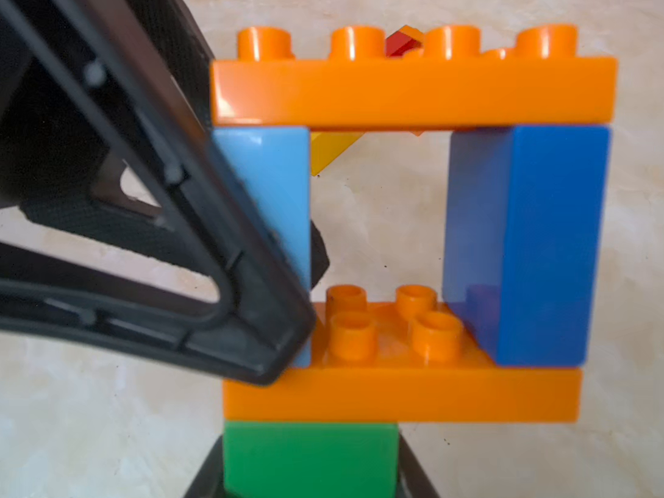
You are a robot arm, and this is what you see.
Which is further off, the point at x=636, y=345 or the light blue brick at x=264, y=176? Answer in a sentence.
In this photo, of the point at x=636, y=345 and the light blue brick at x=264, y=176, the more distant one is the point at x=636, y=345.
What distance is the point at x=631, y=432 from the camera at? Answer in a sentence.
The distance from the camera to the point at x=631, y=432 comes out to 20.5 centimeters.
What depth does the camera see the point at x=259, y=168 at? Answer in a sentence.
Measured from the camera, the point at x=259, y=168 is 6.1 centimeters away.
If I'm looking through this camera, how far away is the point at x=242, y=98? Answer in a sentence.
The camera is separated from the point at x=242, y=98 by 5.9 centimeters.
Tell me how far into the scene the point at x=239, y=94 sits, measured from the camera. Answer in a sentence.
The distance between the lens and the point at x=239, y=94 is 5.9 centimeters.
